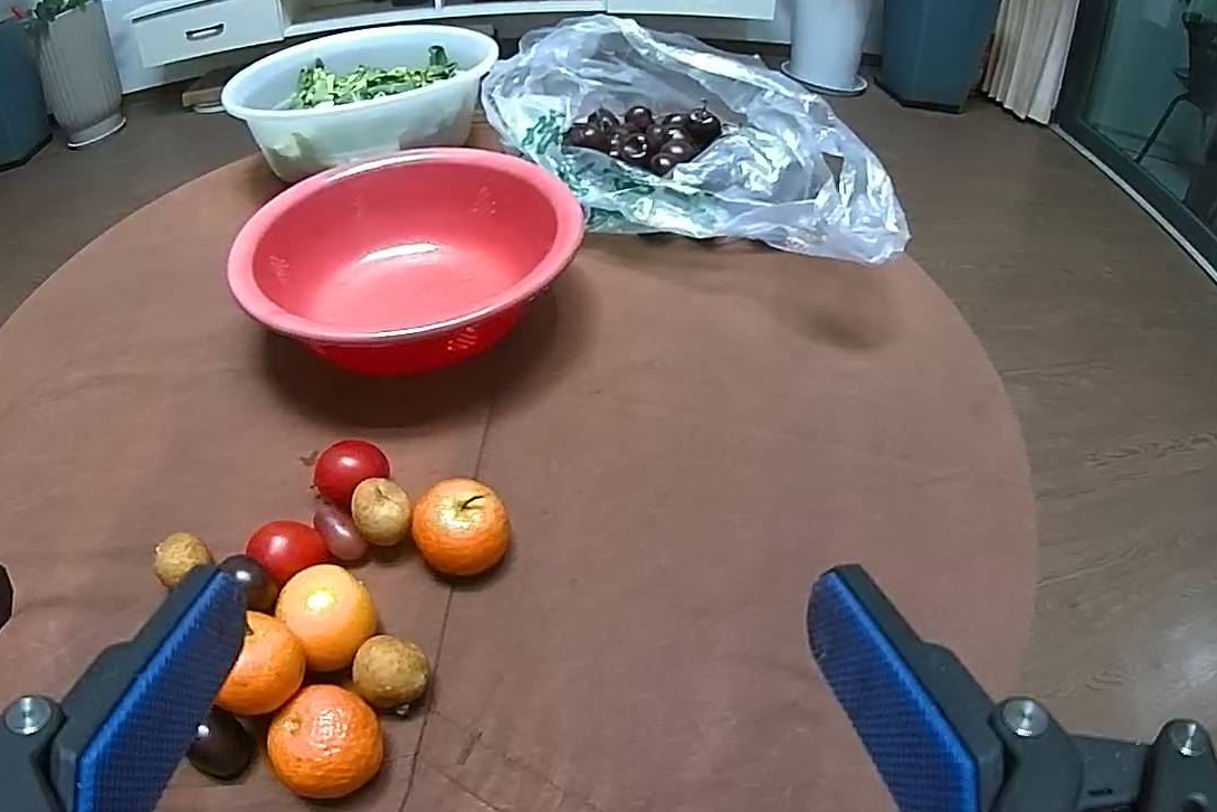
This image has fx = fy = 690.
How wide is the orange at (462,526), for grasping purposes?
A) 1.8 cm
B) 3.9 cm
B
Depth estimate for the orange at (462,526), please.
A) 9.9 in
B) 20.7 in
A
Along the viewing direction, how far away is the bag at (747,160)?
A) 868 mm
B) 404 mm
B
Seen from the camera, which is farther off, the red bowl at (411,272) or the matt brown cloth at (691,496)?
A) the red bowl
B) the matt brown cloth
A
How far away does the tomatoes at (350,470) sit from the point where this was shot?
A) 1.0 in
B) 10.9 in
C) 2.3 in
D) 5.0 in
B
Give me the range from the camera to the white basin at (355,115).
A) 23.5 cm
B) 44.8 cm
B
